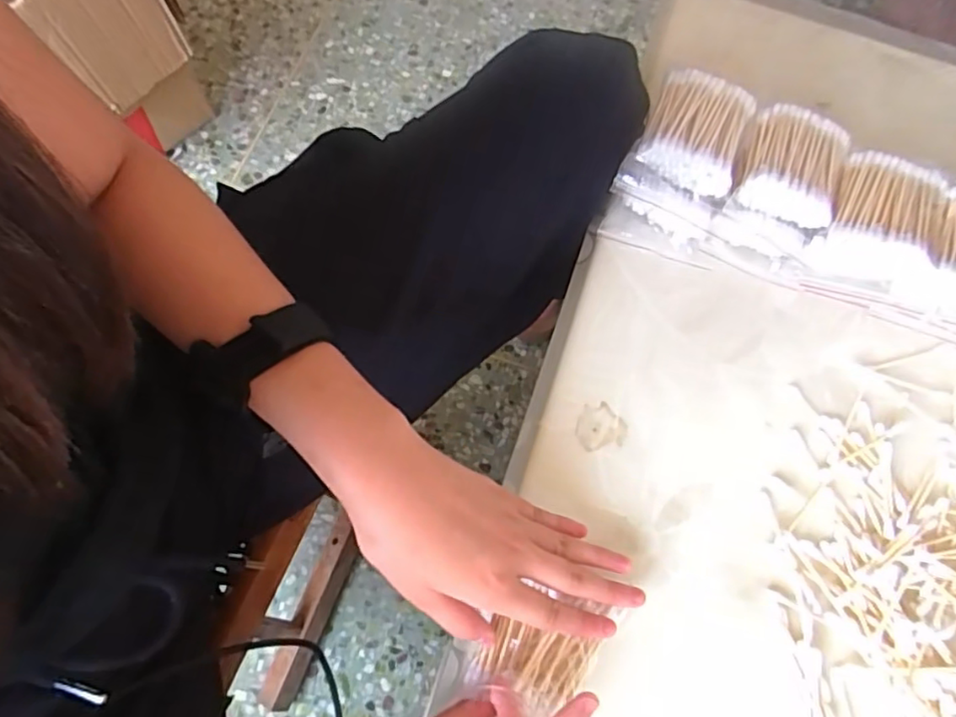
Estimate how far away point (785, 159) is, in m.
0.380
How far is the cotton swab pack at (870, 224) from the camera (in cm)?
38.9
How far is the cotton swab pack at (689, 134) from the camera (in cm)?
39.1
